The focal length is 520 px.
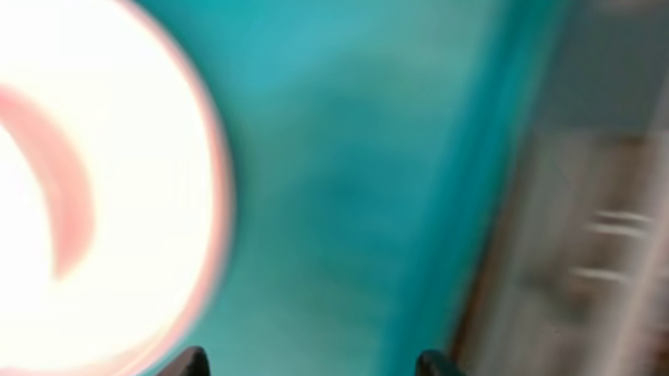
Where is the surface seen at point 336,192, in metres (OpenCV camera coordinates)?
(0.001, 0.002, 0.217)

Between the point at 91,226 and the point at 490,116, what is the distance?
0.17m

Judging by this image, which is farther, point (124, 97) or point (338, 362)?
point (338, 362)

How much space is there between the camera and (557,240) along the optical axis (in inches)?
8.35

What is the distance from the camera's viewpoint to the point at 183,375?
3.10 inches

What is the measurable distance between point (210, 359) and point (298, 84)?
5.10 inches

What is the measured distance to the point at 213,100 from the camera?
21.4cm

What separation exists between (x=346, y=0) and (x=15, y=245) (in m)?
0.17

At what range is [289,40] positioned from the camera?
8.20 inches

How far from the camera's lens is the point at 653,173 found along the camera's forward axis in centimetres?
20.6

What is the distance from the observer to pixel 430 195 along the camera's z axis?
21.5 cm

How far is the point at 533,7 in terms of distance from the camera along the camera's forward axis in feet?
0.64

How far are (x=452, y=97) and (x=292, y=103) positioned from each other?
6.5 centimetres

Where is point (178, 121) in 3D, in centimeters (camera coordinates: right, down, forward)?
(-6.2, -2.6, 20.0)

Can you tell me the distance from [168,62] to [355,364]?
15.0 centimetres

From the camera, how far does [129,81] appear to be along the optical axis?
0.20m

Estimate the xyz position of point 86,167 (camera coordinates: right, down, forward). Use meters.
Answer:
(-0.103, -0.008, 0.208)

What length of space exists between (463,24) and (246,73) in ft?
0.29

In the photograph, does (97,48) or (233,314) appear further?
(233,314)

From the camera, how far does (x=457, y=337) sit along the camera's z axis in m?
0.22
